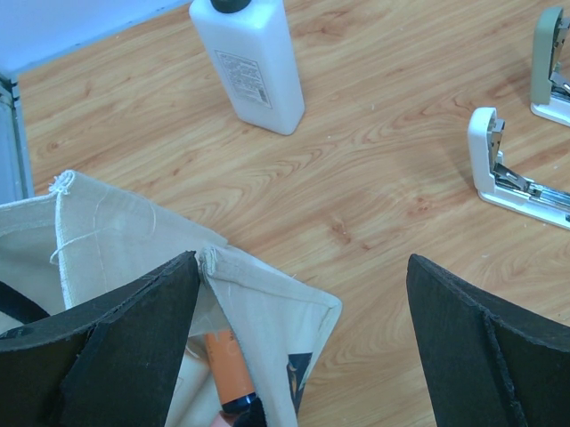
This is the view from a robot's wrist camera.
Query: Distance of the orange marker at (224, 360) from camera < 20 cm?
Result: No.
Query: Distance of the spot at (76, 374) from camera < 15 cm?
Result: Yes.
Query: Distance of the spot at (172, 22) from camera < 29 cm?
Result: No.
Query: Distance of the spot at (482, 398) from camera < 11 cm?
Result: Yes.
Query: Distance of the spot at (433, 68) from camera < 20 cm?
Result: No.
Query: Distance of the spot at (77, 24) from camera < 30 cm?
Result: No.
